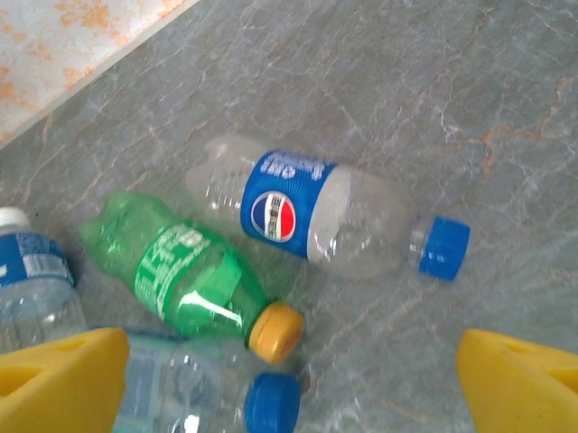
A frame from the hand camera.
point (174, 315) range from camera: 19.2 centimeters
point (172, 98) compared to the Pepsi bottle located at (312, 215), nearer: the Pepsi bottle located at (312, 215)
measured depth of point (323, 334): 21.4 centimeters
